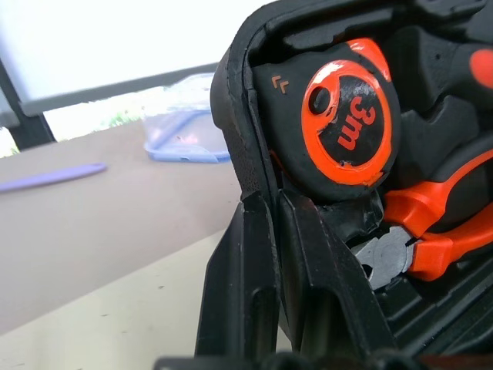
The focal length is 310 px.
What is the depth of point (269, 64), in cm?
10.1
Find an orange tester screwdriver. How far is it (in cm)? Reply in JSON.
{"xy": [414, 250], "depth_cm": 13.1}
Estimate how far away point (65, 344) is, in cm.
17.7
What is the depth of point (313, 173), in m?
0.11
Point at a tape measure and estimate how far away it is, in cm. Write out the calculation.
Location: (329, 111)
Edges: (314, 52), (352, 197)
Size in pixels = √((352 − 314)² + (197 − 52)²) = 150 px
Real size ≈ 5.5 cm
Distance = focal length × real size ÷ size in pixels = 310 × 5.5 ÷ 150 = 11.4 cm
